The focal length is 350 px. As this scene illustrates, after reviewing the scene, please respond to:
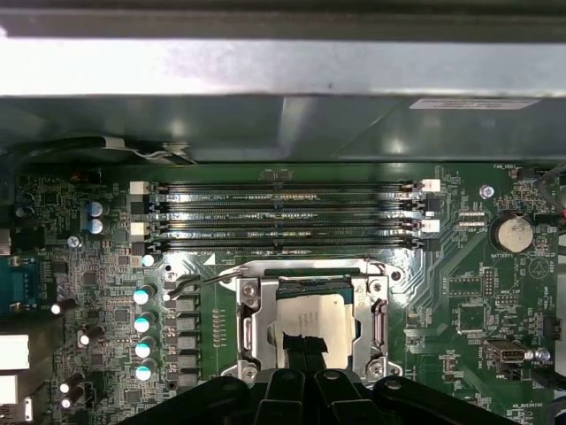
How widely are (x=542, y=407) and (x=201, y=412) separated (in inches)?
8.61

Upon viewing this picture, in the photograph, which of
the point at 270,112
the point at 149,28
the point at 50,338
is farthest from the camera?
the point at 50,338

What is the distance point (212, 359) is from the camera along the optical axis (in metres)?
0.198

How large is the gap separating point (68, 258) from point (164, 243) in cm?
5.5

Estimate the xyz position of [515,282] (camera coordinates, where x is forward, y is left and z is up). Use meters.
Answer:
(0.203, -0.137, -0.038)

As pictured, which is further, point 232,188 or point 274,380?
point 232,188

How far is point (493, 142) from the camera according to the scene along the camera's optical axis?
148 millimetres

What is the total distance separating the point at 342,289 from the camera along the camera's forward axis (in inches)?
7.60

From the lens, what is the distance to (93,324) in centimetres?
19.5

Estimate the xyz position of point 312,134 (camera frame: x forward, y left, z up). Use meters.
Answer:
(0.129, -0.011, 0.031)

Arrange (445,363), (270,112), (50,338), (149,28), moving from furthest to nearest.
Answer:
(445,363), (50,338), (270,112), (149,28)

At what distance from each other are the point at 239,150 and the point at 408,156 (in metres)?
0.089

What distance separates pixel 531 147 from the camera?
160mm

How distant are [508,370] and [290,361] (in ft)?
0.477

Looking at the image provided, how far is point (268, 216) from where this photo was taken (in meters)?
0.194

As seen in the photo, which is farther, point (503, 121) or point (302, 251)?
point (302, 251)

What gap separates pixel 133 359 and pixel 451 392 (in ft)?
0.608

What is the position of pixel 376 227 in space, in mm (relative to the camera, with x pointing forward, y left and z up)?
(196, -53, -6)

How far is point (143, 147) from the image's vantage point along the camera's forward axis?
0.164 meters

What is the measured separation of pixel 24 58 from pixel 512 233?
22.4 centimetres

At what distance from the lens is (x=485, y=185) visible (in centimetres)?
19.9

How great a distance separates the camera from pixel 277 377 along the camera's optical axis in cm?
11.4

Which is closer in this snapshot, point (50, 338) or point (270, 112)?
point (270, 112)
